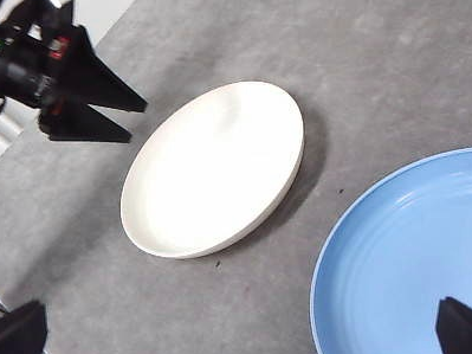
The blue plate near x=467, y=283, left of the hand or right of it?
right
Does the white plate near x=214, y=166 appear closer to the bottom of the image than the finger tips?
no
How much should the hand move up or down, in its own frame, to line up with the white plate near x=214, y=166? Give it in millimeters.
down: 98
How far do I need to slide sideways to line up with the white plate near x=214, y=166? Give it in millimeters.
left: 26
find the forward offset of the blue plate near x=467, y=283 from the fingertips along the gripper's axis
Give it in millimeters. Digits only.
185
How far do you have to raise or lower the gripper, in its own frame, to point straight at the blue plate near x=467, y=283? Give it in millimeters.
down: 104
